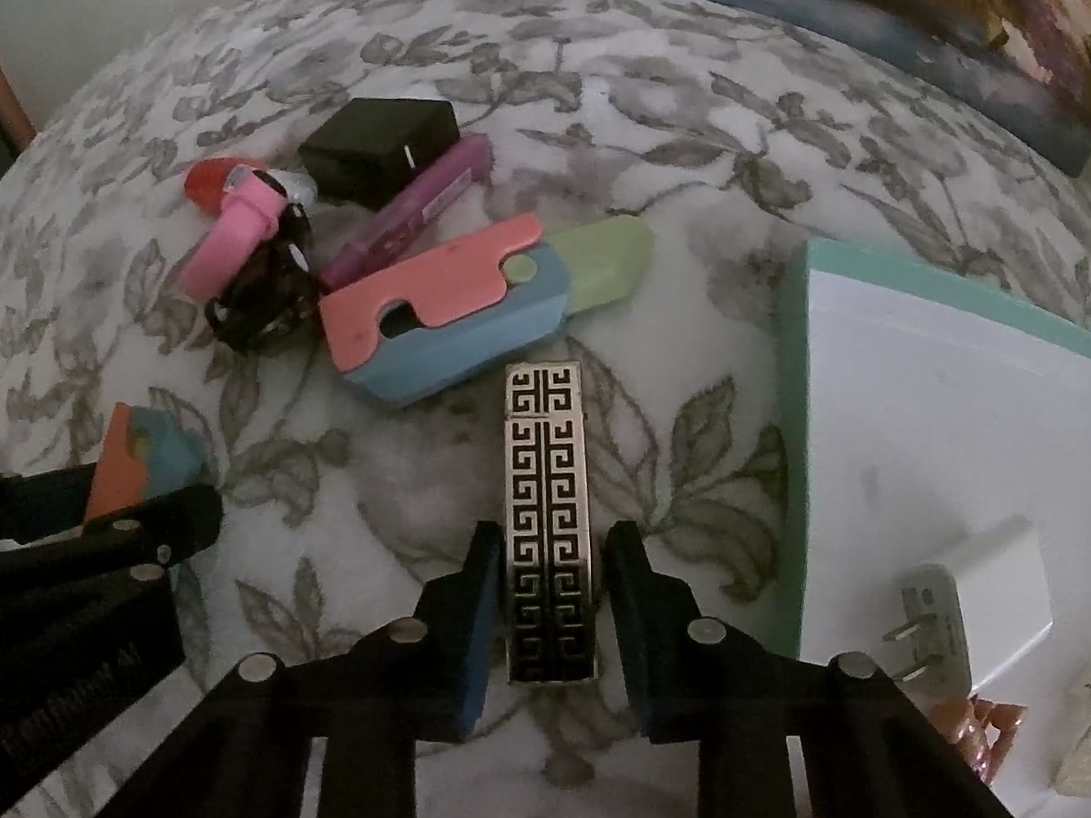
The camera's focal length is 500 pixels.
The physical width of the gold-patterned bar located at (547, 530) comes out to 1.9 centimetres.
